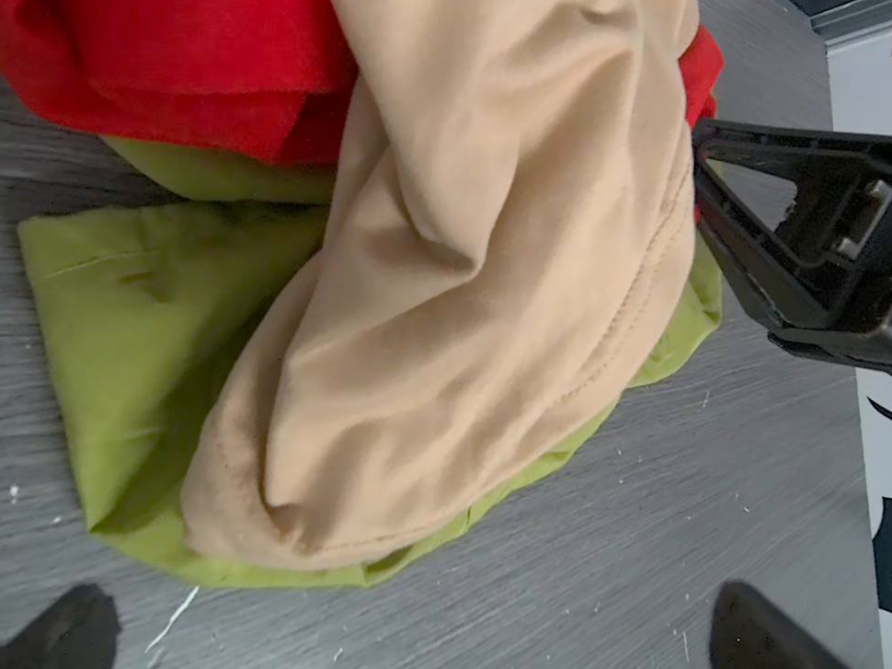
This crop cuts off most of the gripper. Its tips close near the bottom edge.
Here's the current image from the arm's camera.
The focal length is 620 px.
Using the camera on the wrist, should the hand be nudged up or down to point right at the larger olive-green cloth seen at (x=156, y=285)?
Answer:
up
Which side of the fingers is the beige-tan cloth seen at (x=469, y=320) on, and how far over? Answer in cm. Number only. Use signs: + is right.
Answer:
2
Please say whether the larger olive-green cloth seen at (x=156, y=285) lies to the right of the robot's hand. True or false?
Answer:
False.
